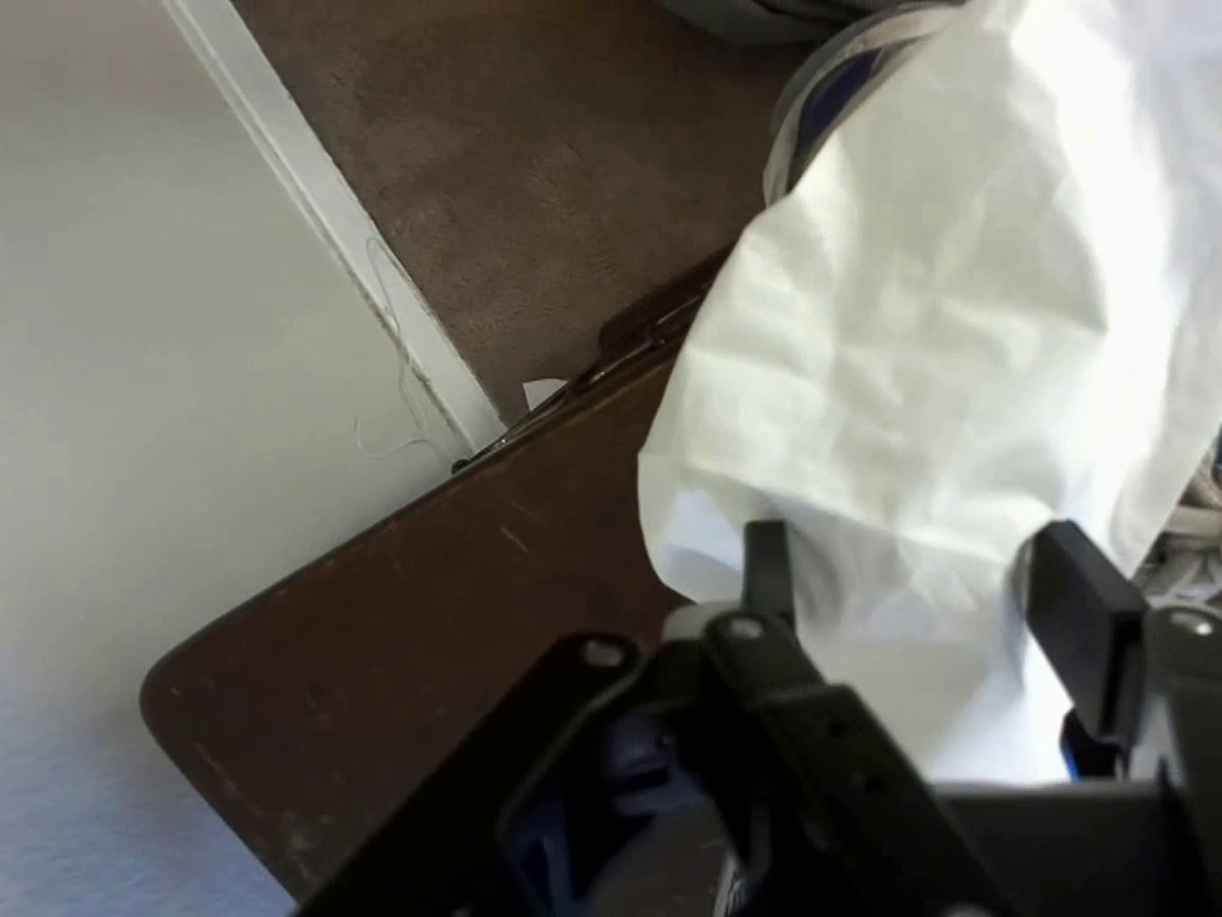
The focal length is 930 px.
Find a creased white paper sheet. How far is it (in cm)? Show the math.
Pixel: (1013, 284)
Endpoints: (784, 200), (1201, 453)
Apparent size = √((1201 - 784)² + (453 - 200)²) = 488 px
Actual size ≈ 8.6 cm
Distance from the camera = focal length · actual size / apparent size = 930 · 8.6 / 488 = 16.4 cm
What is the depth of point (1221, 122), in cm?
16.1
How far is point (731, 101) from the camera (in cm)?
100.9
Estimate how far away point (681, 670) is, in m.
0.12
